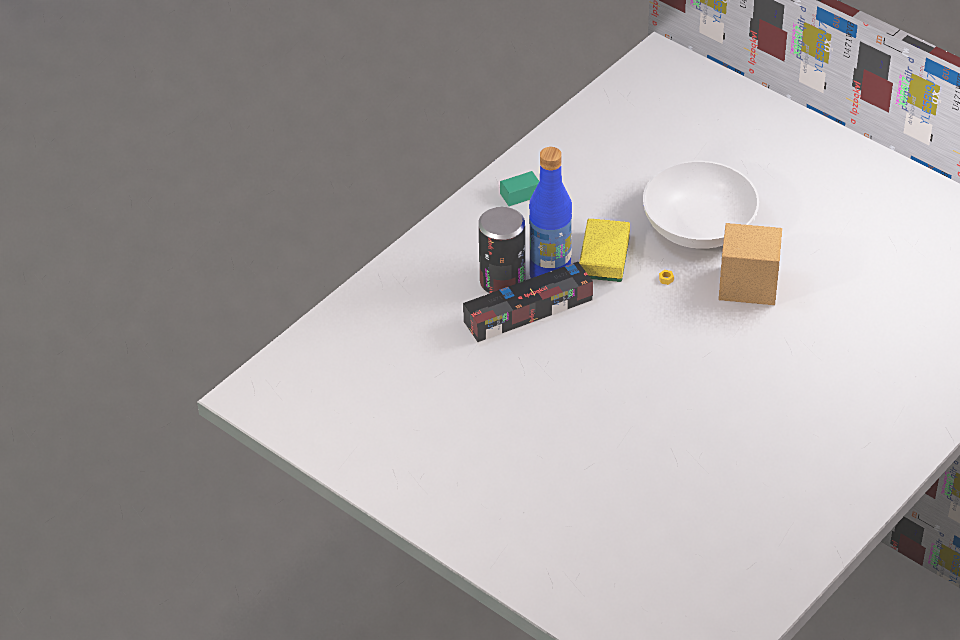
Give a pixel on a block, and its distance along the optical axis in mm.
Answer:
(518,188), 3440 mm

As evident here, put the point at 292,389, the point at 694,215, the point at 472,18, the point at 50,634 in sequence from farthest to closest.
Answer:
the point at 472,18 > the point at 50,634 > the point at 694,215 > the point at 292,389

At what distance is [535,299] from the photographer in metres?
3.26

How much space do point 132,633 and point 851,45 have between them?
159.2cm

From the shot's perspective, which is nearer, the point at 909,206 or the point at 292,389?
the point at 292,389

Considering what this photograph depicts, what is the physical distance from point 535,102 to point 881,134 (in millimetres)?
1533

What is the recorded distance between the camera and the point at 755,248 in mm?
3257

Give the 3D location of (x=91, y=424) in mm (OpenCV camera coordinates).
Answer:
(-727, 196, 4345)

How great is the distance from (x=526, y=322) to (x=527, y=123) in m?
1.69

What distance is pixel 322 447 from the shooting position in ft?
10.27

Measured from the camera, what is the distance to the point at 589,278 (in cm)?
329.0

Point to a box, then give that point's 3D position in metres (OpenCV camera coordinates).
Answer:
(527, 301), at (0.067, -0.026, 3.261)

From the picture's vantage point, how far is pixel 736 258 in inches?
127.79

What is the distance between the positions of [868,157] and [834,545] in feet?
2.49

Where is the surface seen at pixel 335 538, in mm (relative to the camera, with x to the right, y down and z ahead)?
(-258, 390, 4144)

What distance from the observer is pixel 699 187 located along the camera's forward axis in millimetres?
3451

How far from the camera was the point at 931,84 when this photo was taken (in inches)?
133.60

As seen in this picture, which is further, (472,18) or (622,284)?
(472,18)

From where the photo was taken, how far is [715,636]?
290.1cm
